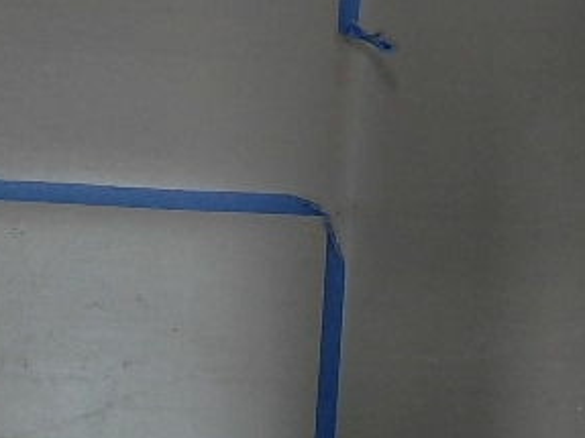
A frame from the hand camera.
How far does the camera sit from pixel 272,1?
(A) 37 in
(B) 18 in
B

Give the 3D distance separating pixel 272,1 and pixel 502,68.
(A) 21 in
(B) 10 in
(C) 45 in
(D) 5 in
D

What is the depth value of pixel 196,255?
(A) 10 in
(B) 18 in
(C) 66 in
(D) 35 in
B

Next, the distance between pixel 431,412 and pixel 119,174.
(A) 8 in
(B) 4 in
(C) 5 in
A

How far do you reckon pixel 310,398 is from pixel 113,418?
(A) 4 in
(B) 17 in
(C) 2 in
(D) 8 in
A

does pixel 502,68 sit further than 10 in away from the lens
(A) Yes
(B) No
A

